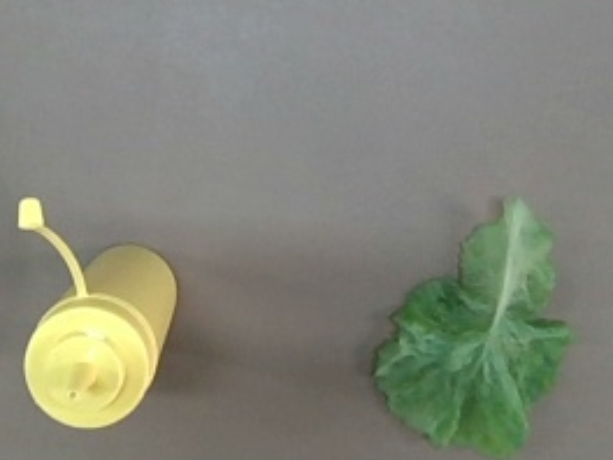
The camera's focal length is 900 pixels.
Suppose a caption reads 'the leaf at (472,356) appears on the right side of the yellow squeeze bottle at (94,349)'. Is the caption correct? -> Yes.
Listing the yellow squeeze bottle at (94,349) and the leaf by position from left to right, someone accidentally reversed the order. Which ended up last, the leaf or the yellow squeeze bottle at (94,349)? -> The yellow squeeze bottle.
